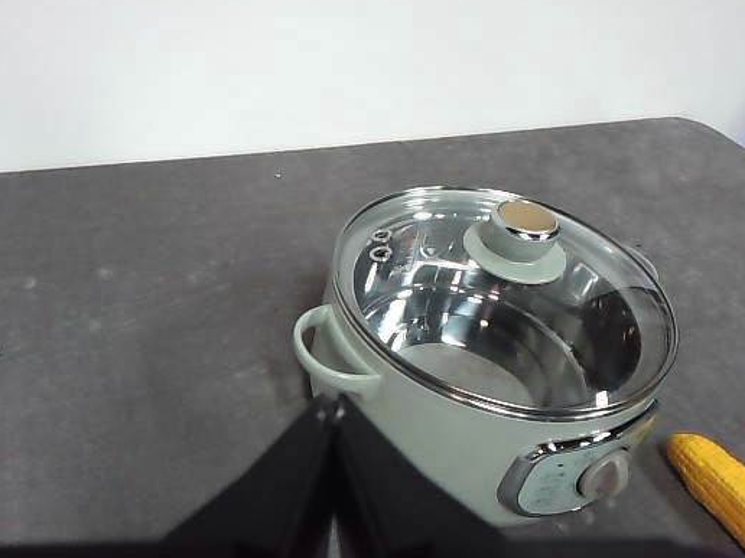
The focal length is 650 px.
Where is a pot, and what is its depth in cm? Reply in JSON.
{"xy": [495, 332], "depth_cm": 55.7}
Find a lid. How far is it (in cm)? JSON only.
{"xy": [543, 300], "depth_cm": 53.7}
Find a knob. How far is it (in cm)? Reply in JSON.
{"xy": [604, 477], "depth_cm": 40.9}
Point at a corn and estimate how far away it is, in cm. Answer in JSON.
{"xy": [719, 480], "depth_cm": 49.1}
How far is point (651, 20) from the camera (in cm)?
93.7
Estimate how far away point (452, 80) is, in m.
0.88
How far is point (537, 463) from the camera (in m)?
0.39
